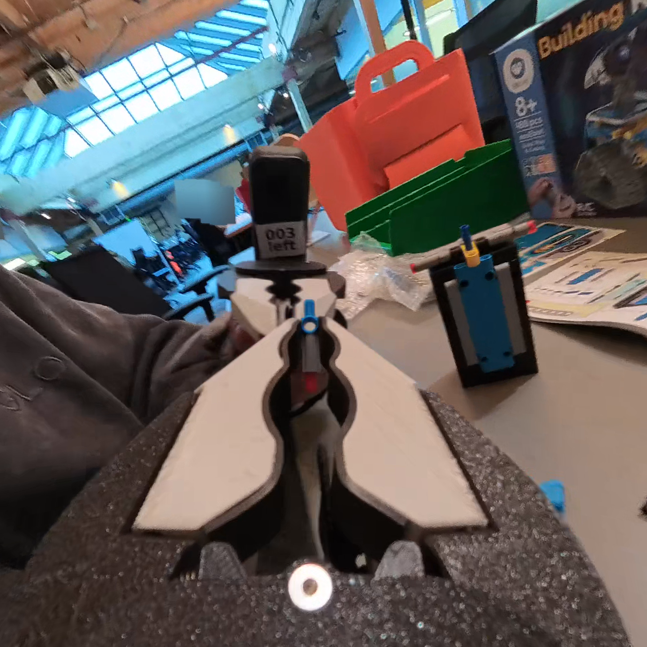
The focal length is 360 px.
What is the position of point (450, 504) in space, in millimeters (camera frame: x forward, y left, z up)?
(64, -24, -34)

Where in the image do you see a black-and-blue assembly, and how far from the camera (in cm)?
(484, 315), 25.7 cm

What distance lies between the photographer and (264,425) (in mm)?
82

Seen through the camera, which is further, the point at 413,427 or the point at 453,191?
the point at 453,191

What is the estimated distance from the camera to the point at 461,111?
0.766 metres

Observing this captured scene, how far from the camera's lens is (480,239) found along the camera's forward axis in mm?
253

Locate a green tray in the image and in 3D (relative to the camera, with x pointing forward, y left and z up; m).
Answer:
(443,209), at (0.567, -0.179, 0.167)

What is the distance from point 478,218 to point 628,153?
19.7 centimetres

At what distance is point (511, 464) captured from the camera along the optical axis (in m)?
0.073

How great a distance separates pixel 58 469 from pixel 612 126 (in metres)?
0.613

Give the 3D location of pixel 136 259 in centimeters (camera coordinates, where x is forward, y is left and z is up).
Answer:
(426.3, 221.4, 72.1)

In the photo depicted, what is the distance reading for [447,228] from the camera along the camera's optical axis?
0.581 m

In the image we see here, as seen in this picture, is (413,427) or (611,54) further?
(611,54)

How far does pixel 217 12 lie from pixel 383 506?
5.868 metres

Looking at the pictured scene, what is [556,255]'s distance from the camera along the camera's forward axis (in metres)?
0.438

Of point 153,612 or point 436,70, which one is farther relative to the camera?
point 436,70

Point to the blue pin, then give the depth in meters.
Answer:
[309, 323], 0.140 meters

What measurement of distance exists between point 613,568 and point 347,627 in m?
0.179

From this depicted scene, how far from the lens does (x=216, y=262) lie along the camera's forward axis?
140.26 inches

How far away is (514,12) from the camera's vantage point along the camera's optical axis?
116.1 centimetres
